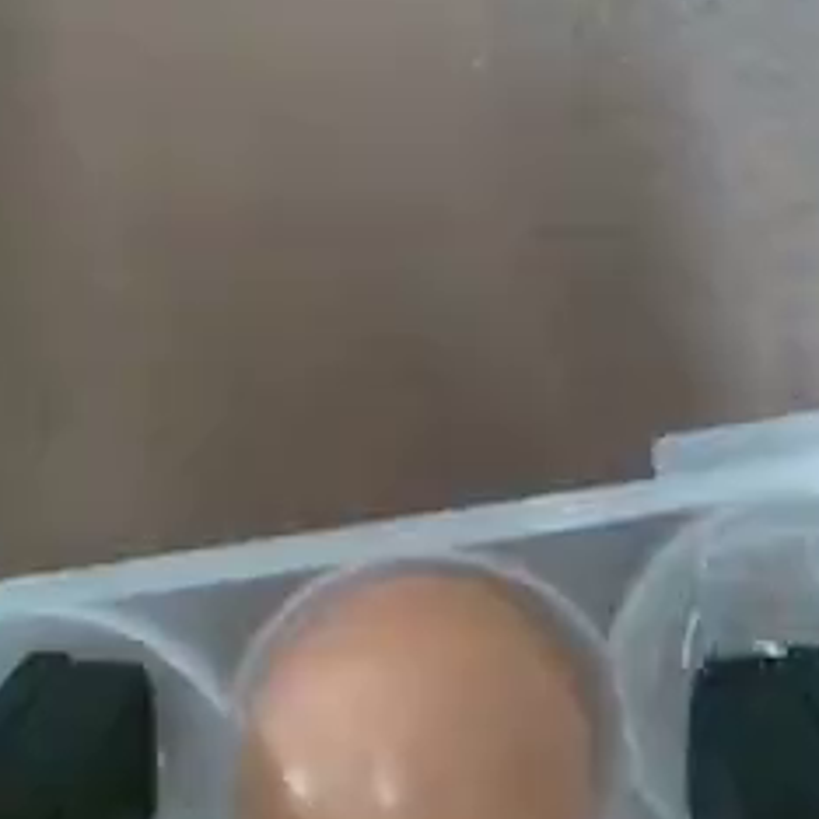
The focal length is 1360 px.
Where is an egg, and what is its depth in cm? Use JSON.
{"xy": [418, 792], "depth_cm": 14.7}
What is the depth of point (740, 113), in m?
0.186
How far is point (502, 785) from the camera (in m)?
0.149
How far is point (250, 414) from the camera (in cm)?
19.1
